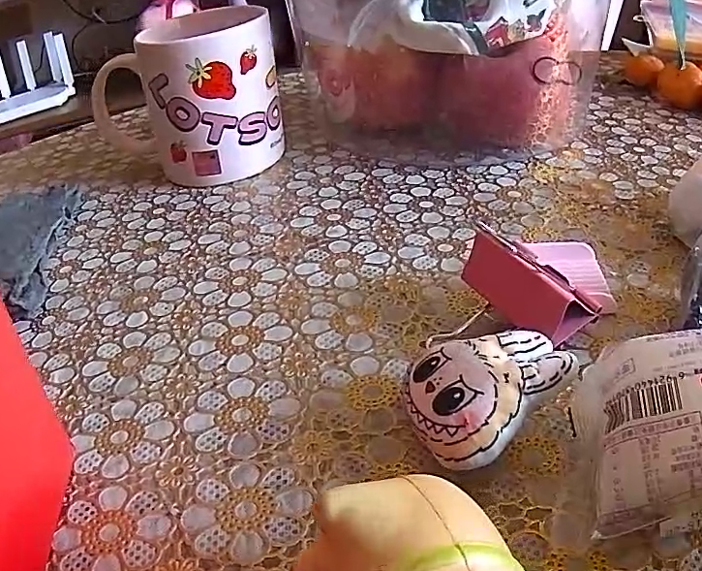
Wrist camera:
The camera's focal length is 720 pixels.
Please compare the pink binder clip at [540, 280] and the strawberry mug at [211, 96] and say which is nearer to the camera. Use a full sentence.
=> Looking at the pink binder clip at [540, 280] and the strawberry mug at [211, 96], what sits nearer the lens is the pink binder clip.
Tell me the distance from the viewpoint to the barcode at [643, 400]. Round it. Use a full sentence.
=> From the lens, the barcode at [643, 400] is about 20 cm away.
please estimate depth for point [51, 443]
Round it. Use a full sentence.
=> The z-distance from the camera to point [51, 443] is 23 cm.
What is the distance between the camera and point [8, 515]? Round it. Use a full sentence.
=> Point [8, 515] appears at a camera distance of 20 cm.
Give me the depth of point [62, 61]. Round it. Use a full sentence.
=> Along the camera's viewing axis, point [62, 61] is 169 cm out.
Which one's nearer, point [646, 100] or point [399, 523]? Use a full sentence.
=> Of the two, point [646, 100] and point [399, 523], the one nearest the camera is point [399, 523].
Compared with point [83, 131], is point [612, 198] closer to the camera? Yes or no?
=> Yes
